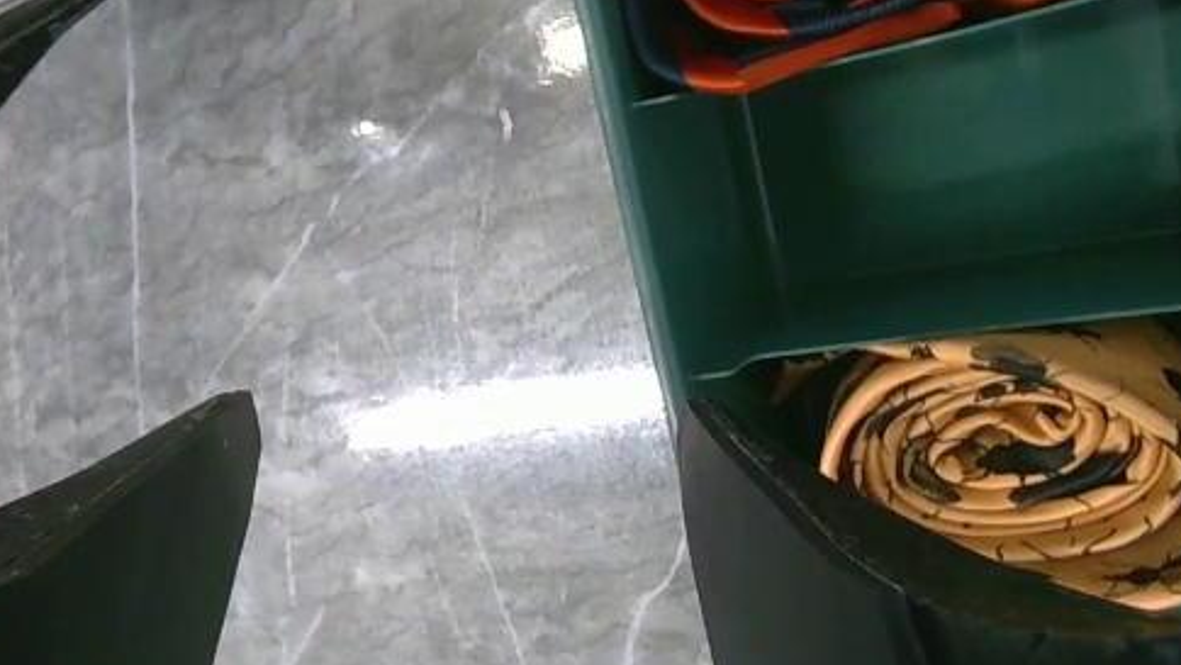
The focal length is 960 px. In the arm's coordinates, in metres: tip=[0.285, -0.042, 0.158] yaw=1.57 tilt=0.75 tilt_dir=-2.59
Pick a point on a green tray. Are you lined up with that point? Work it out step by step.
Green tray: at (1048, 166)
Where the gripper would land if lowered vertically: (707, 245)
Offset right in the picture ≈ 0.084 m
Offset up in the picture ≈ 0.028 m
Picture right, in the arm's axes = (cos(yaw), sin(yaw)) = (cos(1.57), sin(1.57)) = (0.001, 1.000)
Picture up, in the arm's axes = (-sin(yaw), cos(yaw)) = (-1.000, 0.001)
Move = offset right * picture right + offset up * picture up = 0.084 * (0.001, 1.000) + 0.028 * (-1.000, 0.001) = (-0.028, 0.084) m
New position = tip + move = (0.285, -0.042) + (-0.028, 0.084) = (0.257, 0.042) m
Length of the move = sqrt((-0.028)^2 + 0.084^2) = 0.089 m
Lined up (within 0.02 m)? 0.089 >= 0.02, so no
